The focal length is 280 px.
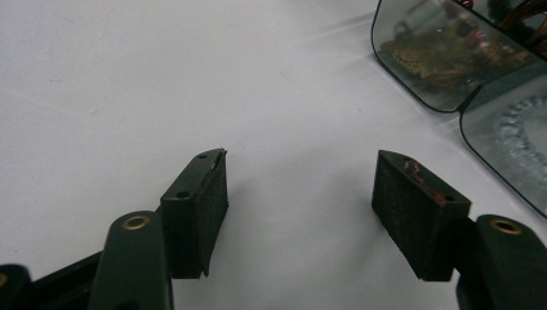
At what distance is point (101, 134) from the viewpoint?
12.5cm

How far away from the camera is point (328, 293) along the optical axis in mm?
115

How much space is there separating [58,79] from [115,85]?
0.092 ft

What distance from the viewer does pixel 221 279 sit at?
0.313ft

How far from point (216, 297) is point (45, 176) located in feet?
0.303

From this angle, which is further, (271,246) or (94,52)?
(94,52)

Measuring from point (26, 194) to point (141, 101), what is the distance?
0.069m

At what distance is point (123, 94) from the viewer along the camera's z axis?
0.157 metres

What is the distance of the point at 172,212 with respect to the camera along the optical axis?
0.238ft

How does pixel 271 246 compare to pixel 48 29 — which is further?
pixel 48 29

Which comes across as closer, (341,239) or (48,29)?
(341,239)

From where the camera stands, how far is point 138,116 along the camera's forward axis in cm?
15.0

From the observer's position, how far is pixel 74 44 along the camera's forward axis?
0.569 feet

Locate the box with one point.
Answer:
(445, 58)

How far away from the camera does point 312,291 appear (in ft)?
0.375

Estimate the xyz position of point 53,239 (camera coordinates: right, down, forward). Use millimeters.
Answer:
(-82, 31, 104)

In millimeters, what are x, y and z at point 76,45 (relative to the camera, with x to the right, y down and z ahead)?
(-123, -68, 174)

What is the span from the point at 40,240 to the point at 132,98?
0.273 ft
